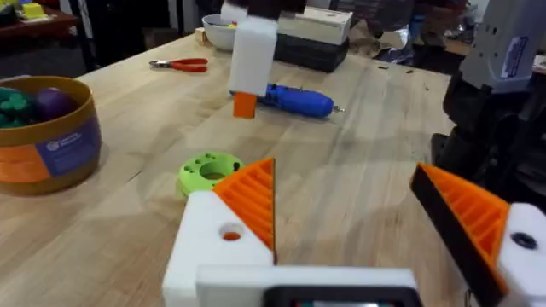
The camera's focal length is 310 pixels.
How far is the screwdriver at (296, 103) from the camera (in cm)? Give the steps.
True size ≈ 4.6 cm
Edge pixels: (294, 112), (300, 88)
Size in the image = √((300 − 294)² + (112 − 88)²) = 25 px
Distance = focal length × true size ÷ size in the image = 310 × 4.6 ÷ 25 = 57.0 cm
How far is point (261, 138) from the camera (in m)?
0.519
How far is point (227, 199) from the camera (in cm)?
15.4
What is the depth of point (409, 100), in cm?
70.3
